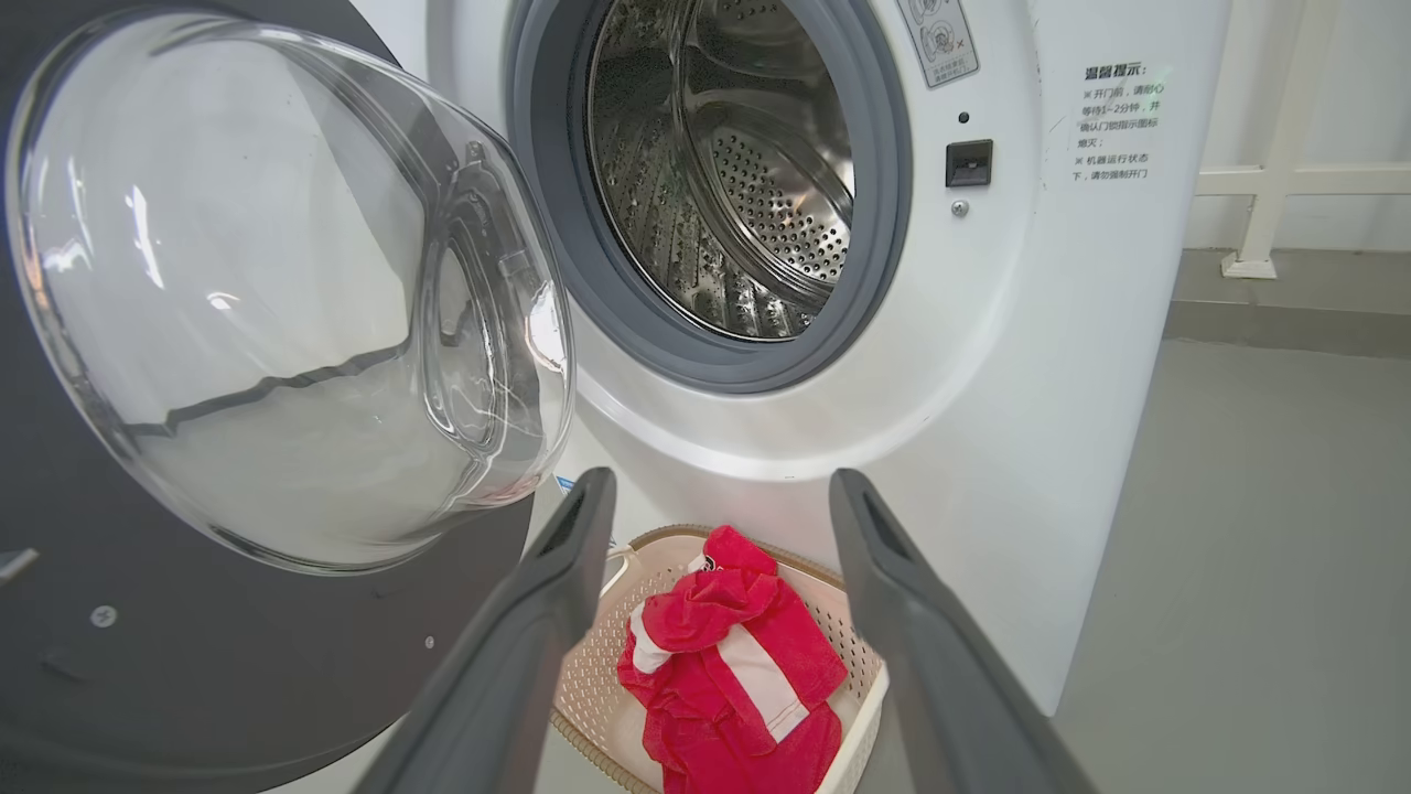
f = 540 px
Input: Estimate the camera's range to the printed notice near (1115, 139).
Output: Around 235 mm
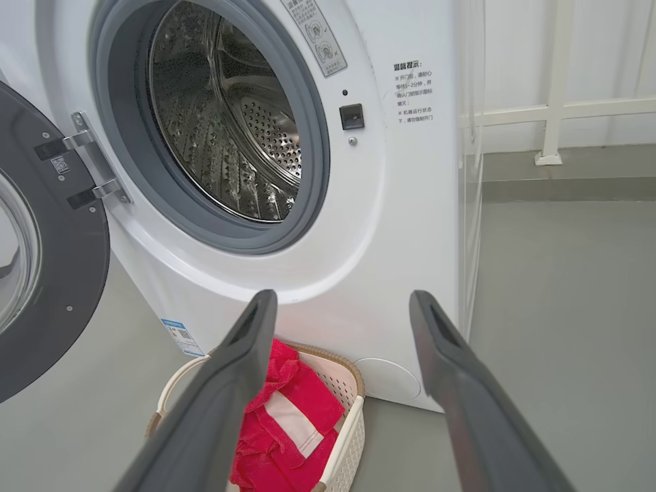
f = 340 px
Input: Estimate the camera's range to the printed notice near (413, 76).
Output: Around 277 mm
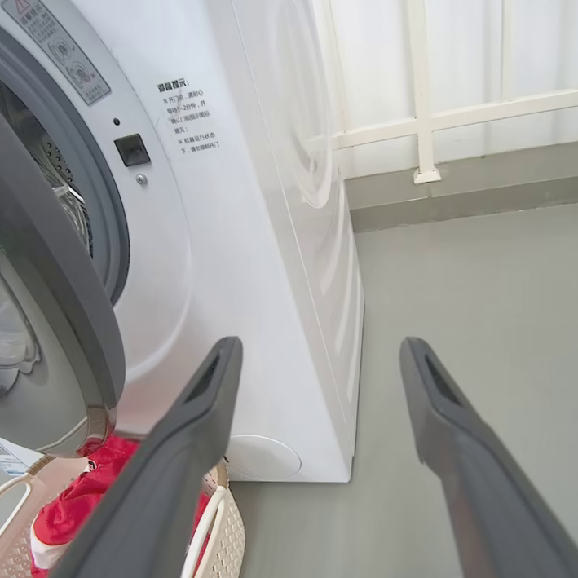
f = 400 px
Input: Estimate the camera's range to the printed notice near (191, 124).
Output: Around 285 mm
